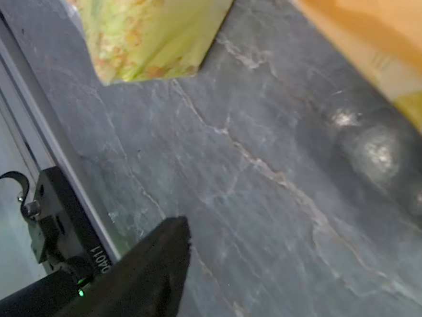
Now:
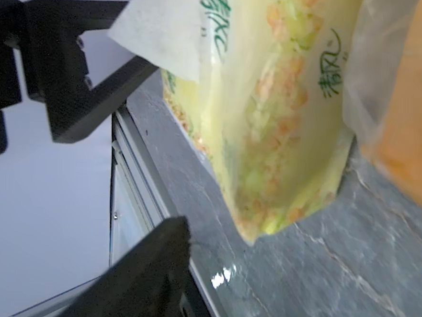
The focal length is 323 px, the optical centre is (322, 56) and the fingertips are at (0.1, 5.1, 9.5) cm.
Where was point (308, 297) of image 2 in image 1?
[204, 185]
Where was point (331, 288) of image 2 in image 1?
[228, 173]
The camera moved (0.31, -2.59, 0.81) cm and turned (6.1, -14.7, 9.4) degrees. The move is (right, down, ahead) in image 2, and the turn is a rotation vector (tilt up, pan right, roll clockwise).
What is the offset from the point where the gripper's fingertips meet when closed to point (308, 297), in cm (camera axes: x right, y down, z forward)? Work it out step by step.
Match in image 1: (204, 185)
Lens distortion: small, but non-square pixels can throw off triangulation
Estimated depth ≈ 15.7 cm
Right of the camera ≈ -0.7 cm
Down from the camera ≈ 10.9 cm
From the fingertips = (right, down, depth) - fingertips = (-0.7, 10.9, 15.7) - (0.1, 5.1, 9.5) = (-0.8, 5.8, 6.2) cm
Between the fingers? no
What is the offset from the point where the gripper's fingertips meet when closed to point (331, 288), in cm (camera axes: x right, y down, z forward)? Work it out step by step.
Match in image 1: (228, 173)
Lens distortion: small, but non-square pixels can throw off triangulation
Estimated depth ≈ 14.5 cm
Right of the camera ≈ 0.4 cm
Down from the camera ≈ 9.7 cm
From the fingertips = (right, down, depth) - fingertips = (0.4, 9.7, 14.5) - (0.1, 5.1, 9.5) = (0.3, 4.6, 5.0) cm
Between the fingers? no
